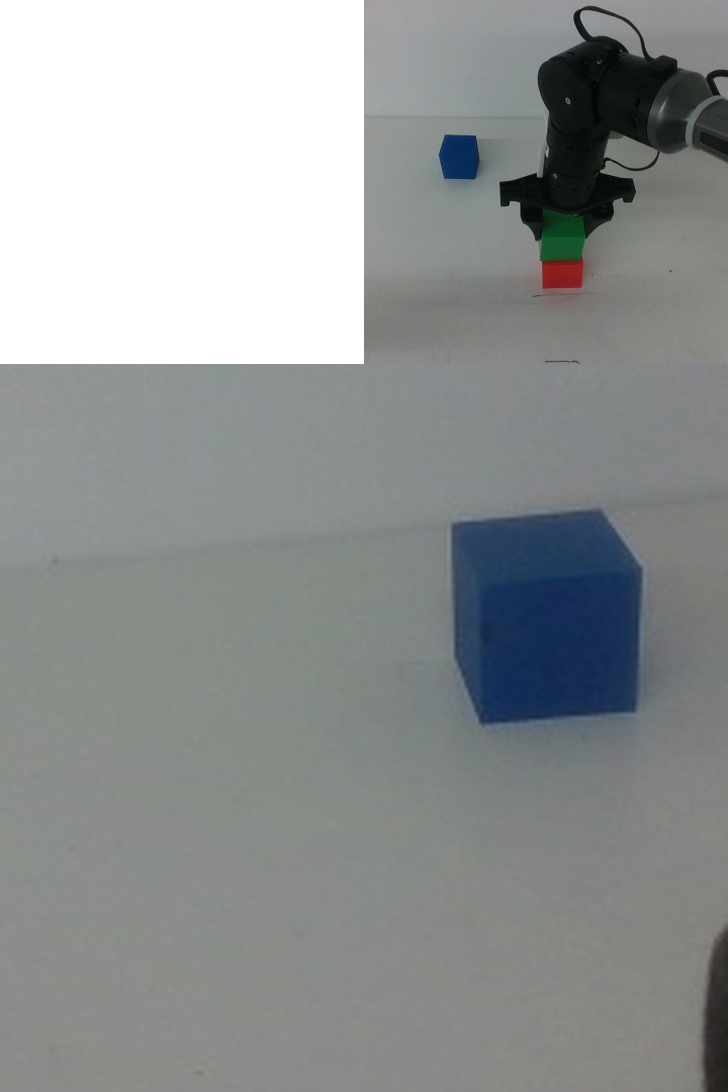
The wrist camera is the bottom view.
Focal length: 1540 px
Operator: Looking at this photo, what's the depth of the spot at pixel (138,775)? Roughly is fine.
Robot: 19 inches
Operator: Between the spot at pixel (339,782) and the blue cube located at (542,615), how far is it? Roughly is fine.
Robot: 3 inches
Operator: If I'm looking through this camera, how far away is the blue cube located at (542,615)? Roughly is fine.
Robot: 19 inches
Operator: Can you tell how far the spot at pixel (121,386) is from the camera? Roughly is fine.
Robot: 23 inches
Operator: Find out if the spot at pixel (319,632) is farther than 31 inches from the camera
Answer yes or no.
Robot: No
